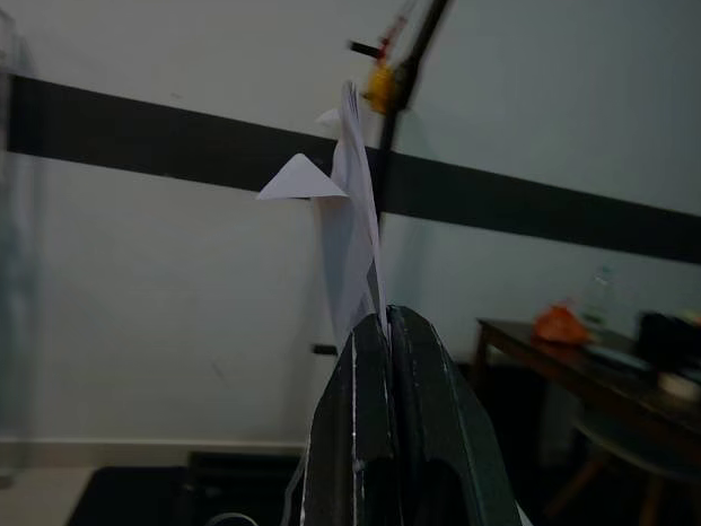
(1) What is the distance between the camera and the spot at pixel column 422, row 41 (centimeters)?
Solution: 92.7 cm.
(2) how far away is the spot at pixel column 625, row 395 from the camera in this shot
(in centimeters)
Solution: 94.3 cm.
(3) Ranking the spot at pixel column 665, row 412 and the spot at pixel column 448, row 424 by distance from the camera, which comes out farther?
Solution: The spot at pixel column 665, row 412.
(4) In three-dimensional space, how far apart are the spot at pixel column 685, row 391 and the spot at pixel column 448, row 424 (centimeters)?
Solution: 115.6 cm.
(5) depth of the spot at pixel column 677, row 428
(in centimeters)
Solution: 87.3 cm.
(6) Measure how far the spot at pixel column 370, row 334 and the spot at pixel column 625, row 395 are from each other. (in centimeters)
Solution: 105.4 cm.
(7) The spot at pixel column 677, row 428 and the spot at pixel column 422, row 41: distance (centimeters)?
Solution: 90.4 cm.
(8) how much further is the spot at pixel column 685, row 391 than the spot at pixel column 370, row 334 from the cam
(in centimeters)
Solution: 87.1 cm.
